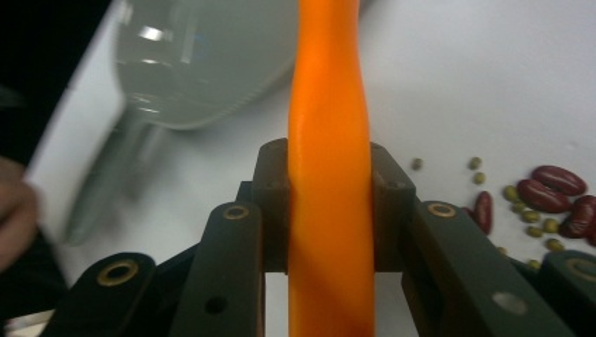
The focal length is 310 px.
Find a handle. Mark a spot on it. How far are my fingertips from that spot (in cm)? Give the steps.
Where the fingertips would meet: at (321, 186), depth ≈ 11.2 cm
Handle: at (106, 179), depth ≈ 19.7 cm
Forward = object depth - fingertip depth = 19.7 - 11.2 = 8.5 cm
Right of the fingertips ≈ -13.3 cm
Down from the fingertips ≈ 0.0 cm
Distance = √(forward² + right² + down²) = √(8.5² + (-13.3)² + 0.0²) = 15.8 cm
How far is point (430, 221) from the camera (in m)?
0.068
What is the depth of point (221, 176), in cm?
19.2
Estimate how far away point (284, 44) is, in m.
0.178
